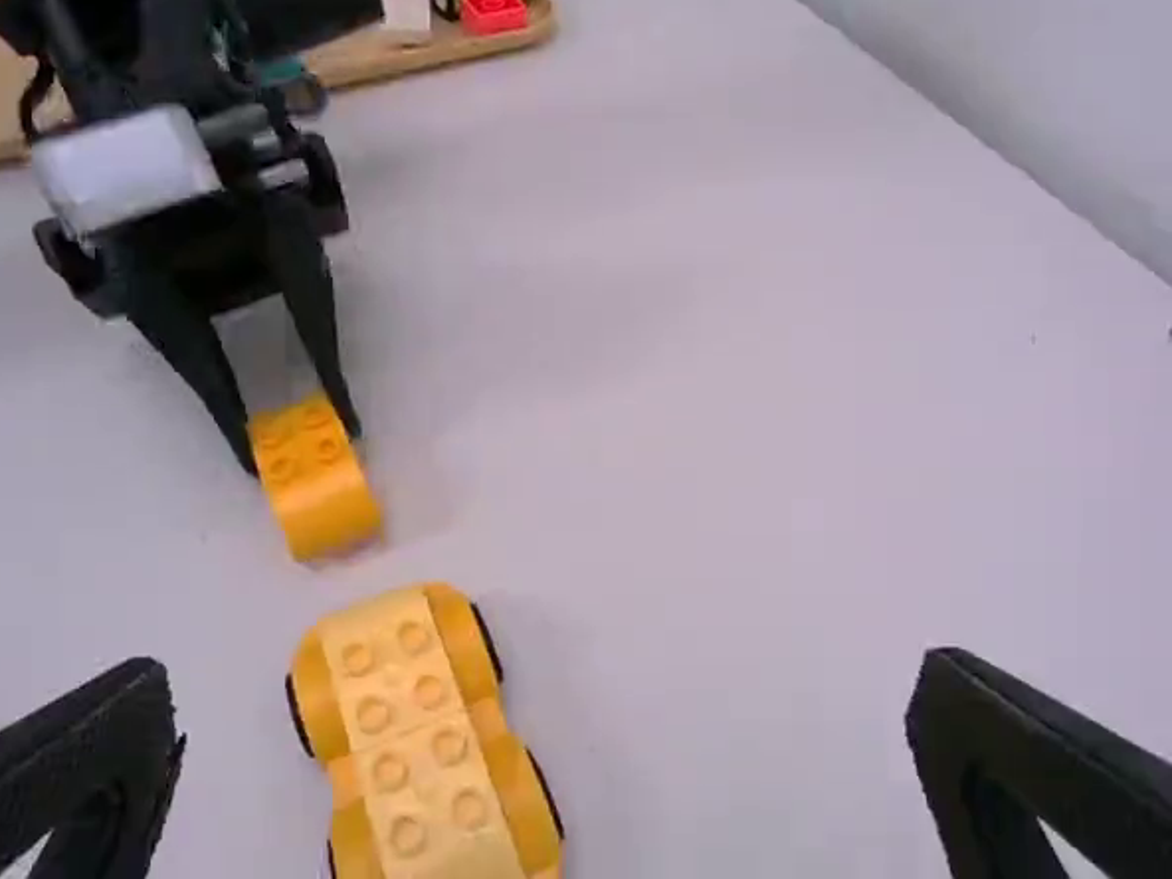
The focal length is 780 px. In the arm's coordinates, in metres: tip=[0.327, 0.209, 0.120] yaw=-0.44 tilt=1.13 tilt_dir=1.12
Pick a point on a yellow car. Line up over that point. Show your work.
Yellow car: at (440, 790)
Where the gripper would land: (537, 871)
Offset right in the image ~ -0.025 m
Offset up in the image ~ 0.016 m
Image right, in the arm's axes = (cos(yaw), sin(yaw)) = (cos(-0.44), sin(-0.44)) = (0.905, -0.426)
Image up, in the arm's axes = (-sin(yaw), cos(yaw)) = (0.426, 0.905)
Move = offset right * image right + offset up * image up = -0.025 * (0.905, -0.426) + 0.016 * (0.426, 0.905) = (-0.016, 0.025) m
Goal = tip + move = (0.327, 0.209) + (-0.016, 0.025) = (0.311, 0.234) m
Length of the move = sqrt((-0.016)**2 + 0.025**2) = 0.030 m
Lined up before moving (within 0.02 m)? 0.030 >= 0.02, so no
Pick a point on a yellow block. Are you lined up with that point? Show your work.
Yellow block: at (325, 507)
Where the gripper would land: (537, 871)
Offset right in the image ~ -0.071 m
Offset up in the image ~ 0.107 m
Image right, in the arm's axes = (cos(yaw), sin(yaw)) = (cos(-0.44), sin(-0.44)) = (0.905, -0.426)
Image up, in the arm's axes = (-sin(yaw), cos(yaw)) = (0.426, 0.905)
Move = offset right * image right + offset up * image up = -0.071 * (0.905, -0.426) + 0.107 * (0.426, 0.905) = (-0.019, 0.127) m
Goal = tip + move = (0.327, 0.209) + (-0.019, 0.127) = (0.308, 0.336) m
Length of the move = sqrt((-0.019)**2 + 0.127**2) = 0.128 m
Lined up (within 0.02 m)? 0.128 >= 0.02, so no
